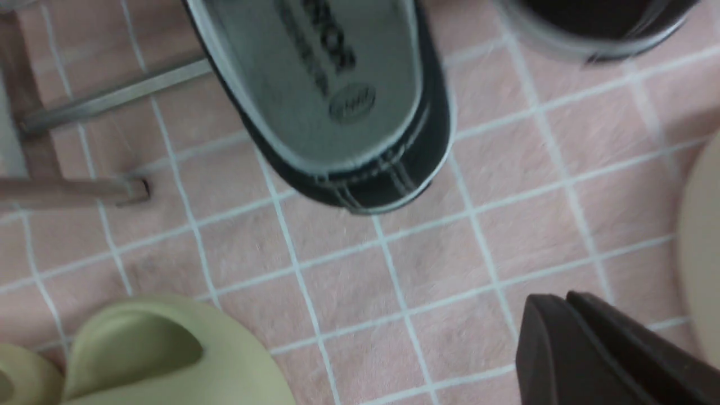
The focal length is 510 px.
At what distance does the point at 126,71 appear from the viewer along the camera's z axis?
28.9 cm

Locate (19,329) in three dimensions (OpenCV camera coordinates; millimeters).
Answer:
(-196, 69, 291)

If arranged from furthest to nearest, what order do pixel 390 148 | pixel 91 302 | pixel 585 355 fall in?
pixel 91 302 → pixel 390 148 → pixel 585 355

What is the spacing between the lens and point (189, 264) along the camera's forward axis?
0.908 feet

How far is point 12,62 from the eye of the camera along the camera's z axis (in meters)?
0.221

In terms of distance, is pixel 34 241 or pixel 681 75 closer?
pixel 681 75

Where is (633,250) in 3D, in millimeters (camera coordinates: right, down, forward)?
(128, 20, 242)

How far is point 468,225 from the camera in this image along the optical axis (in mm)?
255

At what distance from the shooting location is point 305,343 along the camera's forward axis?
26.5cm

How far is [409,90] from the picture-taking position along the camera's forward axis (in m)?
0.132

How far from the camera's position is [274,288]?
0.883ft

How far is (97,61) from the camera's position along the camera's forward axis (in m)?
0.292

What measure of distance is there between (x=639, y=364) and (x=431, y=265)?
0.551 feet

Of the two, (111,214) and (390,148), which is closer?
(390,148)

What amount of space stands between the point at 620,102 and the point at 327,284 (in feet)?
0.560

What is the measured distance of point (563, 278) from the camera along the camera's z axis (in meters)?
0.246

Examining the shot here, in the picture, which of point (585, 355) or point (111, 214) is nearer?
point (585, 355)

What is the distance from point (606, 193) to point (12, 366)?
316mm

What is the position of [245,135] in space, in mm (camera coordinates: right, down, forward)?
(-64, -40, 276)

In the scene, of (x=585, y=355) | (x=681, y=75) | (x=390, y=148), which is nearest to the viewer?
(x=585, y=355)

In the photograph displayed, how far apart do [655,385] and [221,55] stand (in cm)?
12.4

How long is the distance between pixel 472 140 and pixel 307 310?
0.122 metres

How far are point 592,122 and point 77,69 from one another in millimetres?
282
